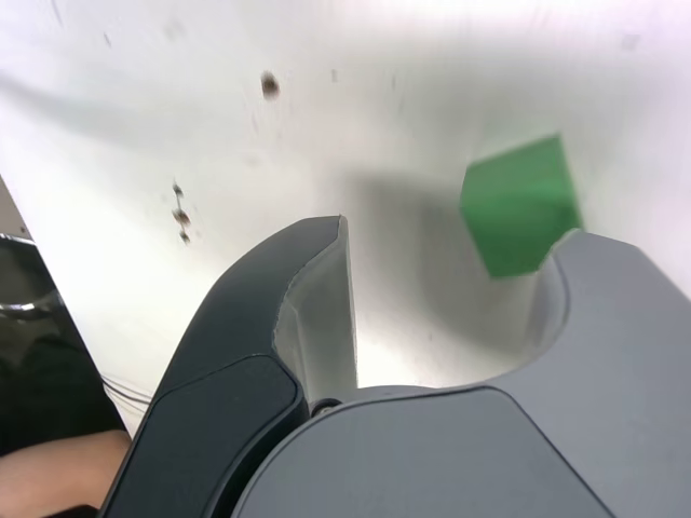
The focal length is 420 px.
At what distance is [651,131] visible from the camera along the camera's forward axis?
0.540 feet

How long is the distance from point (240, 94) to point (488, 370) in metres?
0.223

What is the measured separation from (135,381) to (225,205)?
0.987 ft

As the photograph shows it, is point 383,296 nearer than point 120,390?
Yes

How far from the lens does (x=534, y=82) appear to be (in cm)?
16.7

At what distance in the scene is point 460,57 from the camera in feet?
0.559

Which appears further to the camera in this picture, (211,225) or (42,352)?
(42,352)

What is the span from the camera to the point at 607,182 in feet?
0.595

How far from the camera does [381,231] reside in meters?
0.234

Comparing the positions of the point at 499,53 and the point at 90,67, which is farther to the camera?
the point at 90,67

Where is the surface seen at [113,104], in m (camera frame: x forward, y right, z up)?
(0.239, -0.131, 0.089)

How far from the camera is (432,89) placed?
0.181 meters

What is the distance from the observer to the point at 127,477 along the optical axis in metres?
0.060

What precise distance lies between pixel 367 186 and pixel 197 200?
0.113 m

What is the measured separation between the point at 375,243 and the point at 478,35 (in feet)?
0.380

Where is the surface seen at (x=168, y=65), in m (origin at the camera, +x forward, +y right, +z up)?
(0.213, -0.088, 0.099)

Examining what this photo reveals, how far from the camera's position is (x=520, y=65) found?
16.5 cm

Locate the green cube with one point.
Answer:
(518, 206)
